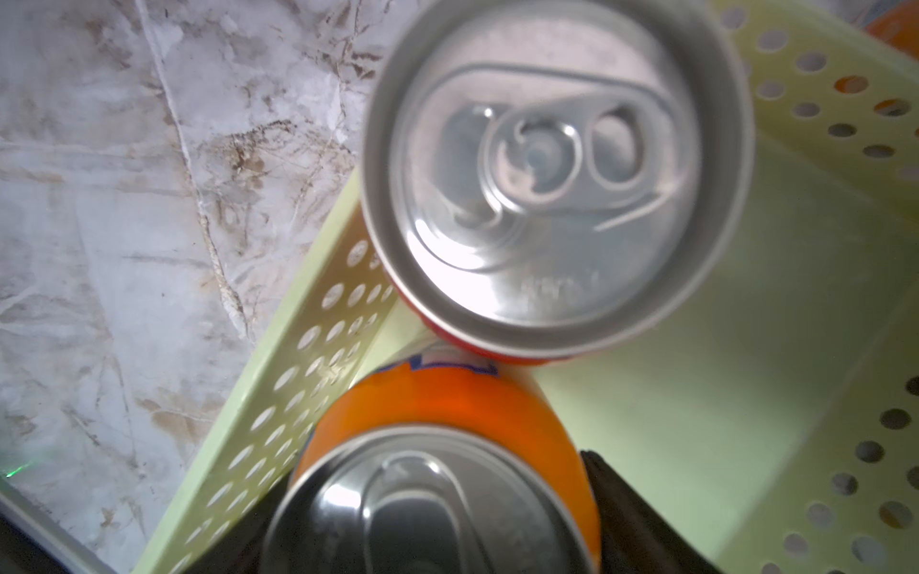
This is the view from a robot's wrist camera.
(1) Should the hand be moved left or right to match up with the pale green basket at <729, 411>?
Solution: Right, judging by the image.
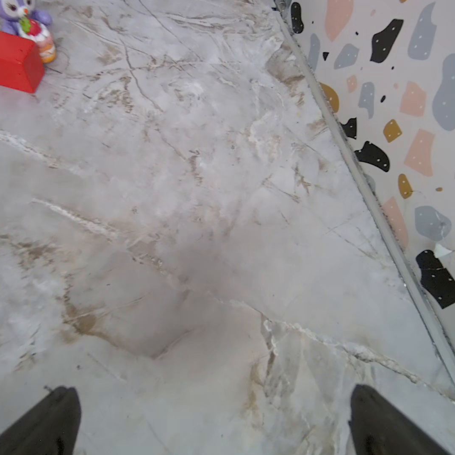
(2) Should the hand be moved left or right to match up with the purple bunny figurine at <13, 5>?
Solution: Left, judging by the image.
